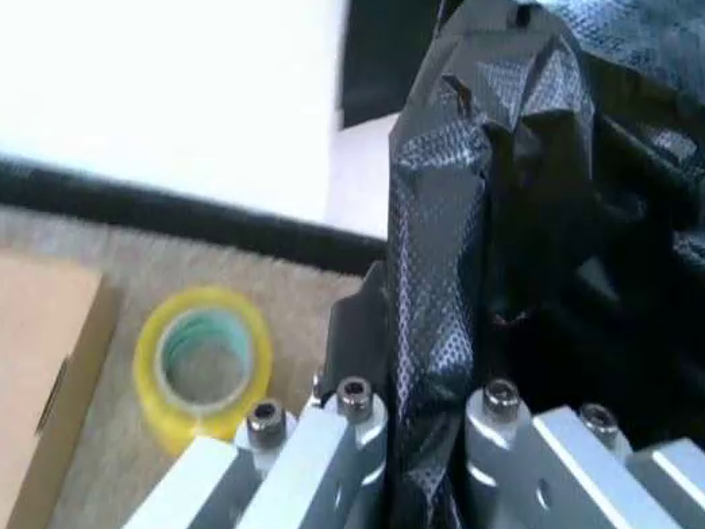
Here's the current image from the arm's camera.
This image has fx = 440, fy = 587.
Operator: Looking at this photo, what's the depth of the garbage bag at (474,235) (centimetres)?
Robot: about 9.9 cm
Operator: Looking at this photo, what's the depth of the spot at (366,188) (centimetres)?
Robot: about 46.0 cm
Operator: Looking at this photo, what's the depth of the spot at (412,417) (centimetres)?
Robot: about 9.4 cm
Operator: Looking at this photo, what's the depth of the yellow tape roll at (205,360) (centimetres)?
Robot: about 44.4 cm
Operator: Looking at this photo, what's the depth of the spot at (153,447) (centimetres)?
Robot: about 39.4 cm
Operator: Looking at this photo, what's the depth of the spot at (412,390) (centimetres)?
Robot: about 9.5 cm
